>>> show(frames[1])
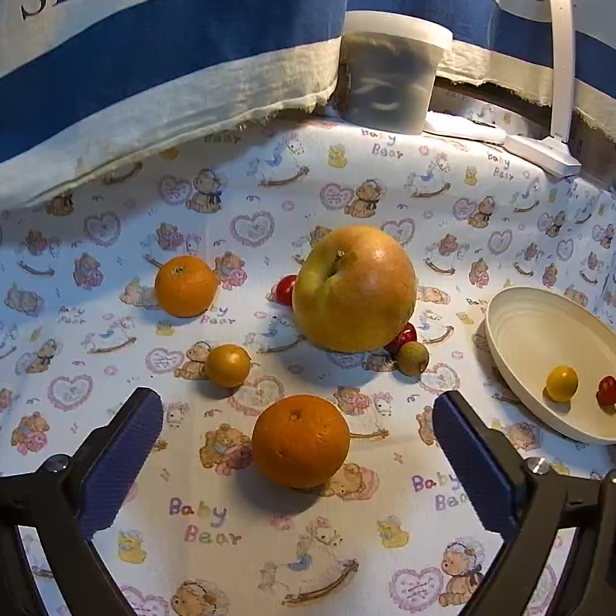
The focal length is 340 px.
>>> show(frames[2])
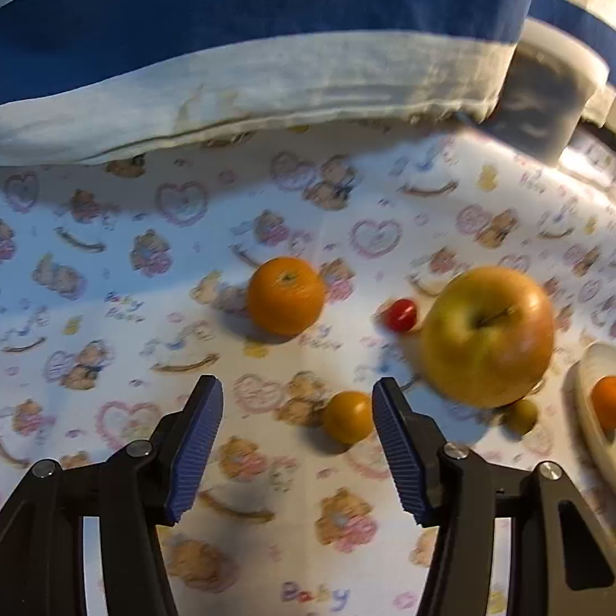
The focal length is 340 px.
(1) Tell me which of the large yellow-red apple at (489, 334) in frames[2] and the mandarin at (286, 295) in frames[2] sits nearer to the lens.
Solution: the large yellow-red apple
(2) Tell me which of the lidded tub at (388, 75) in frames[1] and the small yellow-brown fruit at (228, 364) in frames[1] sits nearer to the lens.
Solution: the small yellow-brown fruit
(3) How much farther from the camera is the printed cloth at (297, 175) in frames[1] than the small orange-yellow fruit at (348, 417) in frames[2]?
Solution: 9.7 centimetres
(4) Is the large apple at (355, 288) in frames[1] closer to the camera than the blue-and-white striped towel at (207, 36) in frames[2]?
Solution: no
